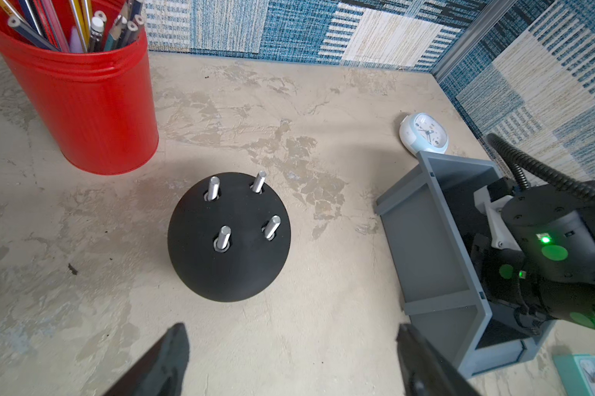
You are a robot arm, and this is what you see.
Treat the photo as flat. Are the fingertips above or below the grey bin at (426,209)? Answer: below
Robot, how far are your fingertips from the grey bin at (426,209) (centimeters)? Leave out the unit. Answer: 29.6
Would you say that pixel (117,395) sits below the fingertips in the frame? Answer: yes
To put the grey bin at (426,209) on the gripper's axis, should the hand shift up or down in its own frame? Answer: down
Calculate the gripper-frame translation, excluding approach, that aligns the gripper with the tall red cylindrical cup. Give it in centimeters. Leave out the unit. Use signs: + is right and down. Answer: [-17.1, -6.1]
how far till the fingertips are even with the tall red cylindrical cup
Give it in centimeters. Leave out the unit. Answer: 16.4
